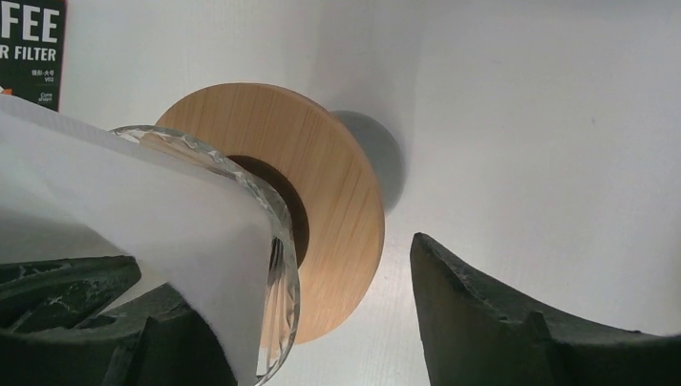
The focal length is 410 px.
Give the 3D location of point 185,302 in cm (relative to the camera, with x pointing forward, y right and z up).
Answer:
(8.4, -3.2, -2.3)

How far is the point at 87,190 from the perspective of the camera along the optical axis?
8.9 centimetres

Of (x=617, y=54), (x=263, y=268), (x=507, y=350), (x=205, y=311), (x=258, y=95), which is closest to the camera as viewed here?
(x=507, y=350)

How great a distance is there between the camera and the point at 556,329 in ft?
0.218

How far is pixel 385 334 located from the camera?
33.3cm

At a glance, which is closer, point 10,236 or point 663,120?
point 10,236

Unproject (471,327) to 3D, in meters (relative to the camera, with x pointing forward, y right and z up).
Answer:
(0.084, 0.027, -0.027)

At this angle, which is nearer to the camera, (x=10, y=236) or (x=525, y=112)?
(x=10, y=236)

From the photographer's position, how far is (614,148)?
25.2cm

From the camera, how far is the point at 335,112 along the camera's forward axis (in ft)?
0.990

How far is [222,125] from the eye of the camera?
0.561 ft

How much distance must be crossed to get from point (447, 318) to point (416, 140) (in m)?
0.201

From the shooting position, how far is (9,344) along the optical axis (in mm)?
39

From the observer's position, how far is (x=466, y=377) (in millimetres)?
87

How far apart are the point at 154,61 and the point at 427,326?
0.320 meters

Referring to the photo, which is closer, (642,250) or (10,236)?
(10,236)

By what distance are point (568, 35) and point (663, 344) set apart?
0.257 metres

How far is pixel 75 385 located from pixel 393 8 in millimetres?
276

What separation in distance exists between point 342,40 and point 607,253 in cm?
22.8

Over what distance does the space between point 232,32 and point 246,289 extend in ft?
0.856

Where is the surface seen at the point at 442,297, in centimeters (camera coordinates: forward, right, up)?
(10.6, 2.6, -2.7)

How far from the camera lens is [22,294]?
11.3 cm

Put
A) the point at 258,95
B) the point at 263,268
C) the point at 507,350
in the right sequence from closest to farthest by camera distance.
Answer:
the point at 507,350 < the point at 263,268 < the point at 258,95
